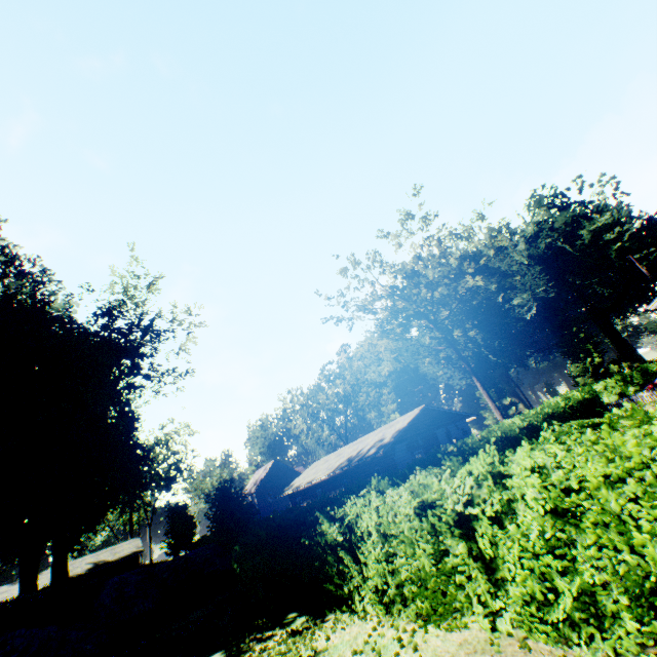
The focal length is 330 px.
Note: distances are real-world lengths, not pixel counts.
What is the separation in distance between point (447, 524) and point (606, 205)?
73061 millimetres

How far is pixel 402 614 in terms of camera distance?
259 inches

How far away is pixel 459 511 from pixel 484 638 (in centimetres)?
175

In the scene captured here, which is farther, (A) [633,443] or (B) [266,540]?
(B) [266,540]

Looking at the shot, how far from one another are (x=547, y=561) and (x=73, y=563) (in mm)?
62551

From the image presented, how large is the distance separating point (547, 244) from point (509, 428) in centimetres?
4990

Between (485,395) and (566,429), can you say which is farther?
(485,395)

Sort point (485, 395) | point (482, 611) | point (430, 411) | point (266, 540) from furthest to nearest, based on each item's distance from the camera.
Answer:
point (485, 395)
point (430, 411)
point (266, 540)
point (482, 611)

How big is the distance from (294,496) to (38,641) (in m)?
26.7

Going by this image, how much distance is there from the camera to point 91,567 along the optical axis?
4284 centimetres

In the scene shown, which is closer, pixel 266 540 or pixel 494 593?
pixel 494 593

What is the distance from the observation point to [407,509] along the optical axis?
6.71 m

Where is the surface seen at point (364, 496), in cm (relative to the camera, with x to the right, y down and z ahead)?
(114, 523, 1024)

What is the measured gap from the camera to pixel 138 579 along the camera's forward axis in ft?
57.3

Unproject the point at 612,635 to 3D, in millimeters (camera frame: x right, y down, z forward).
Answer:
(3394, 3676, 3928)

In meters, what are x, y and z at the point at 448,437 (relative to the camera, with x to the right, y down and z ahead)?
(10.44, 9.55, 28.69)

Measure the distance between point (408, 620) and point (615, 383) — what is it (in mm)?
49895

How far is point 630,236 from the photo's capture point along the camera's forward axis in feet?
167

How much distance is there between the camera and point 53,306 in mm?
30641

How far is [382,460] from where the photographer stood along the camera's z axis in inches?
1018

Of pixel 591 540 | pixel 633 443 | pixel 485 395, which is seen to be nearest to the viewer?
pixel 633 443

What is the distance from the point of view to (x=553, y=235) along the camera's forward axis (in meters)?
58.0

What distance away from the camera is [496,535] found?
5375 mm
